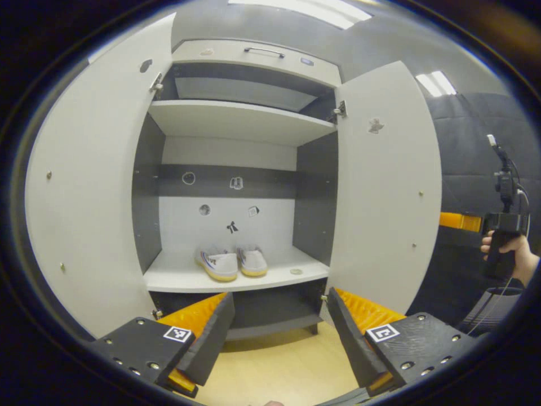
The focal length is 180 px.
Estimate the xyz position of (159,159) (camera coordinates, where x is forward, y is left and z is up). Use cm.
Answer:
(52.7, 38.8, 17.0)

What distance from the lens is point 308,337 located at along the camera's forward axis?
50.9 cm

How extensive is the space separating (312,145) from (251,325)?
29.86 inches

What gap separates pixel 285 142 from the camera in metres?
0.654

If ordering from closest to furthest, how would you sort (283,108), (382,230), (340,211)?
(382,230) < (340,211) < (283,108)

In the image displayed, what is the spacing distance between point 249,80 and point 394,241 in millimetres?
637

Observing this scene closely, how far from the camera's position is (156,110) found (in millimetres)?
327

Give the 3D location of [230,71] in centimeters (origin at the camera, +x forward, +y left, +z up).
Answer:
(38.8, 12.8, 44.4)

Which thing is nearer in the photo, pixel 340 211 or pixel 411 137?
pixel 411 137

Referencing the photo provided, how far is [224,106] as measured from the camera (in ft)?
1.212

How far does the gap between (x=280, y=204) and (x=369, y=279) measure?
0.479 meters

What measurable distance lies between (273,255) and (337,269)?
255 mm

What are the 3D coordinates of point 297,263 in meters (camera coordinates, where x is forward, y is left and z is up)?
(0.558, -0.088, -0.227)

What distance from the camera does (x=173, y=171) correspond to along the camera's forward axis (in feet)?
1.888

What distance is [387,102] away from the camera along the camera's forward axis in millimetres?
260

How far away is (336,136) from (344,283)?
472mm

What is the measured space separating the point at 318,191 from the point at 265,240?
0.313 meters

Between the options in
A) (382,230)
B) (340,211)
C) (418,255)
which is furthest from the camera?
(340,211)

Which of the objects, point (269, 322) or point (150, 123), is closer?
point (150, 123)

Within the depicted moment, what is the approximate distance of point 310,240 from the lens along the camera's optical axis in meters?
0.620

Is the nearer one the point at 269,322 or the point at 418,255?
the point at 418,255

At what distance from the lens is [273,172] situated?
711 mm

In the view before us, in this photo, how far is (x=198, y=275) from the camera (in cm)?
42.3
